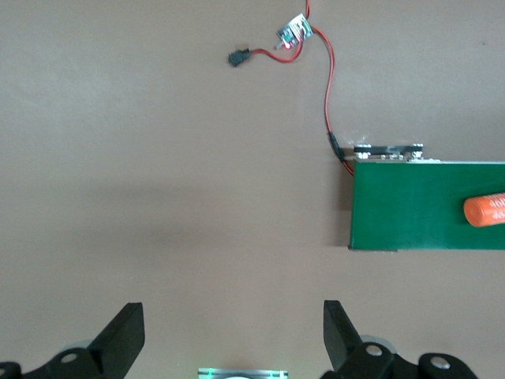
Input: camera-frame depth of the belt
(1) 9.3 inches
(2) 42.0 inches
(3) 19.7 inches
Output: (3)
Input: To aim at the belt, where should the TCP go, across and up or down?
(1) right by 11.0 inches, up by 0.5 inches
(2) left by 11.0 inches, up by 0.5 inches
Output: (1)
